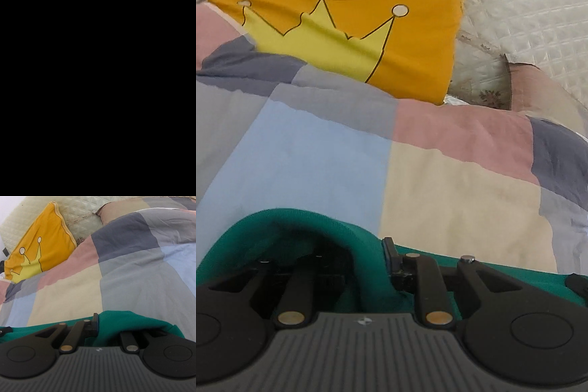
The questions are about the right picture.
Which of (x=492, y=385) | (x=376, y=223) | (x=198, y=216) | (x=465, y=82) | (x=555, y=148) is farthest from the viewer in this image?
(x=465, y=82)

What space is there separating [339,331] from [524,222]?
25.3cm

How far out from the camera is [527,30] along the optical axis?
0.452 meters

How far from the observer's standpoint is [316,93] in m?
0.263

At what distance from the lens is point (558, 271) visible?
226 millimetres

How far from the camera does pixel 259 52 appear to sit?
26.8cm

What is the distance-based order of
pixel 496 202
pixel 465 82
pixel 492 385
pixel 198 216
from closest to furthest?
pixel 492 385, pixel 198 216, pixel 496 202, pixel 465 82

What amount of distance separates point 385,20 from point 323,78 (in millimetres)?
162

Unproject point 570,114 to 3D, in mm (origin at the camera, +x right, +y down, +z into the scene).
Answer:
(401, -174, 434)

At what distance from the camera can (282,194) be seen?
177 mm

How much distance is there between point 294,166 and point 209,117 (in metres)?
0.109

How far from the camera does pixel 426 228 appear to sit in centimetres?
20.8

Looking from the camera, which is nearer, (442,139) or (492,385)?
(492,385)

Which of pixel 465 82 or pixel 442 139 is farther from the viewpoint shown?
pixel 465 82

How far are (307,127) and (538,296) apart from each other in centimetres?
23.0

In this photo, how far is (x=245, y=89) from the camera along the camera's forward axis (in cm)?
22.5

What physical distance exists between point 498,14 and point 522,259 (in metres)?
0.541

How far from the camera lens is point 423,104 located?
0.353 m

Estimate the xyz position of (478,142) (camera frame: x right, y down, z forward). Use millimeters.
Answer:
(117, -71, 320)

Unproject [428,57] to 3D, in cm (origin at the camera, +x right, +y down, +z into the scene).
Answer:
(6.4, -22.5, 36.5)

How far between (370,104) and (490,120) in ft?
0.621

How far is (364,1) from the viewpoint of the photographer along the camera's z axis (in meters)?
0.326

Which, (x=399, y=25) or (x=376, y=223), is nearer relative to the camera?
(x=376, y=223)
